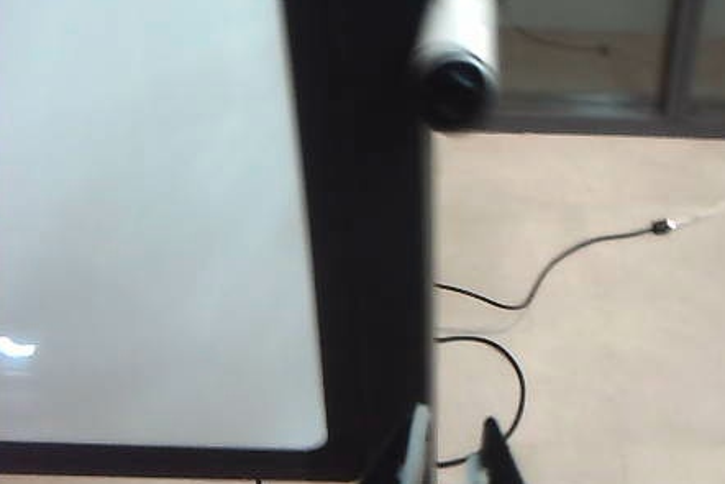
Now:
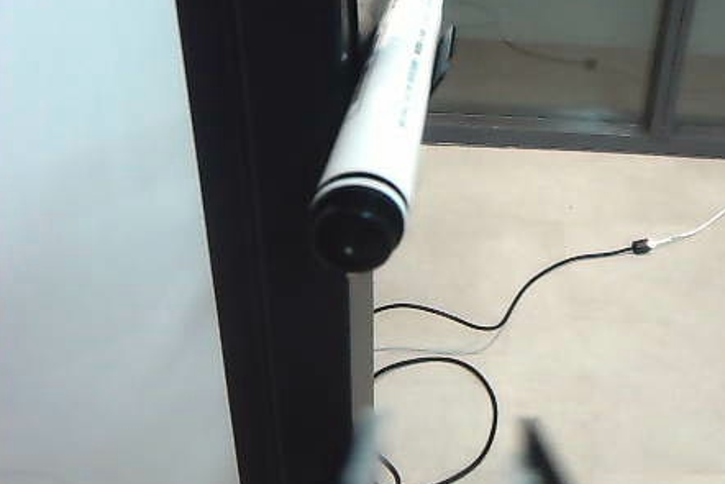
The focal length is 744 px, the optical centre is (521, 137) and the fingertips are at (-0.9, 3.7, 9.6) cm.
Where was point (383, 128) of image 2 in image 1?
[474, 23]
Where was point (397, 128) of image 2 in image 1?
[485, 24]
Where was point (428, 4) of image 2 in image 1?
out of view
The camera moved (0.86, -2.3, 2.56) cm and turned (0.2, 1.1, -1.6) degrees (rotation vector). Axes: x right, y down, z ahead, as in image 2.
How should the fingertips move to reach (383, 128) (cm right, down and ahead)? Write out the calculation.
In image 1: (474, 23)
Lens distortion: small
With the camera's turn undone = (474, 23) rotated by (-0.2, -1.1, 1.6) degrees = (463, 24)
Parallax in y = 24 - 128 = -104 px
Pixels from centre = 24 - 137 = -113 px
Depth = (focal length * move down - pixels from centre * move ahead) / parallax = (744 * (-2.3) - (-113) * 2.56) / (-104) = (-1711.2 - (-289.28)) / (-104) = -1421.92 / (-104) = 13.7 cm
Right of the camera = (x - centre x) * depth / focal length = (383 - 521) * 13.7 / 744 = -2.5 cm
Down from the camera = (y - centre y) * depth / focal length = (128 - 137) * 13.7 / 744 = -0.2 cm
Offset = (right, down, depth) - fingertips = (-2.5, -0.2, 13.7) - (-0.9, 3.7, 9.6) = (-1.6, -3.9, 4.1) cm
Between the fingers? no
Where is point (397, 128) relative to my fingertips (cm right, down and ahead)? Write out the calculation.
In image 1: (485, 24)
Lens distortion: small
With the camera's turn undone = (485, 24) rotated by (-0.2, -1.1, 1.6) degrees = (474, 25)
Parallax in y = 25 - 128 = -103 px
Pixels from centre = 25 - 137 = -112 px
Depth = (focal length * move down - pixels from centre * move ahead) / parallax = (744 * (-2.3) - (-112) * 2.56) / (-103) = (-1711.2 - (-286.72)) / (-103) = -1424.48 / (-103) = 13.8 cm
Right of the camera = (x - centre x) * depth / focal length = (397 - 521) * 13.8 / 744 = -2.3 cm
Down from the camera = (y - centre y) * depth / focal length = (128 - 137) * 13.8 / 744 = -0.2 cm
Offset = (right, down, depth) - fingertips = (-2.3, -0.2, 13.8) - (-0.9, 3.7, 9.6) = (-1.4, -3.9, 4.2) cm
Between the fingers? no
